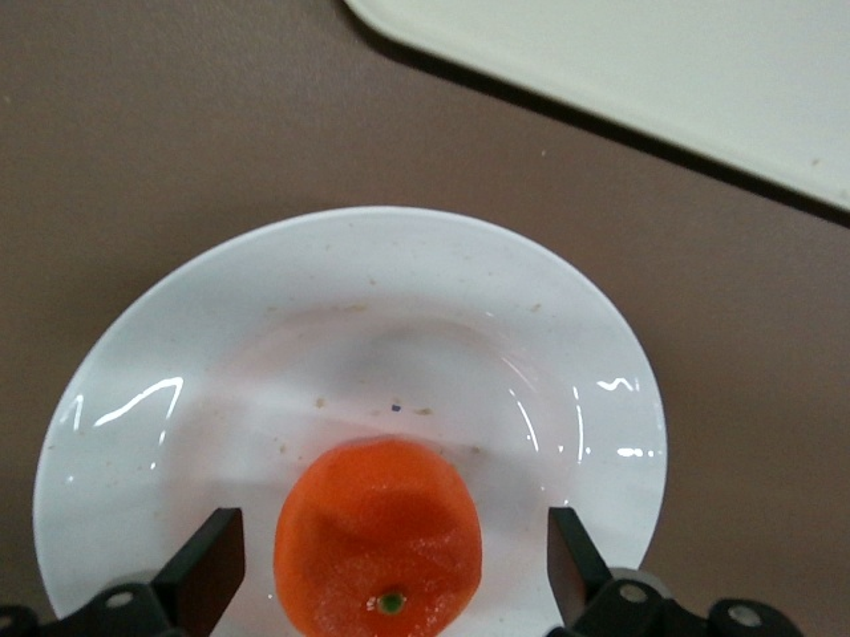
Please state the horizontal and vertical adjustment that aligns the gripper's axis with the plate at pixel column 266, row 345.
left by 0.046m / up by 0.053m
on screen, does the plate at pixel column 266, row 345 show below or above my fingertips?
above
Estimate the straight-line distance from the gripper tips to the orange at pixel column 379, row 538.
around 0.010m
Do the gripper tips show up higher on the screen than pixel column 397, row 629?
yes
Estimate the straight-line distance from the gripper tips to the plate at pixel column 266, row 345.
around 0.073m
